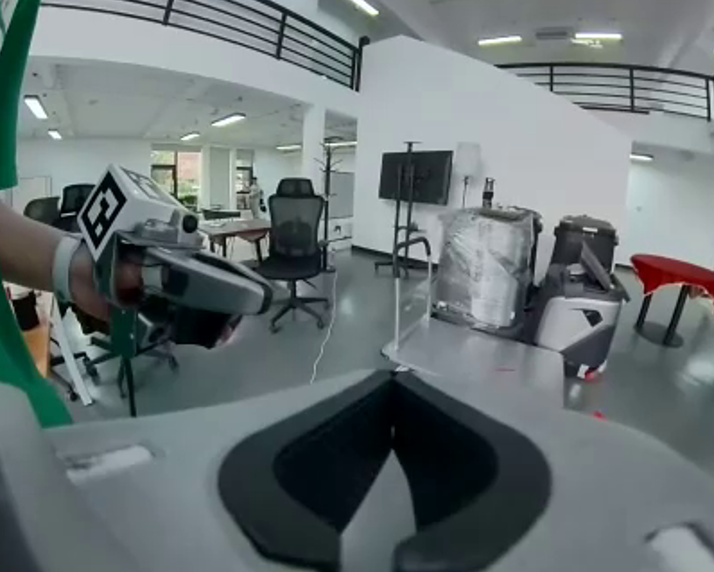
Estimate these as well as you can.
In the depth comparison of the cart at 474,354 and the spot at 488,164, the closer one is the cart at 474,354.
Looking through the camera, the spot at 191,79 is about 2.42 m away.
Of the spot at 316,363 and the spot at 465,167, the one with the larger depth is the spot at 465,167.
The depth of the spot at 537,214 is 2.22 m.
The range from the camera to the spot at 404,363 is 1.57 m.
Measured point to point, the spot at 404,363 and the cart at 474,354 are 0.46 m apart.
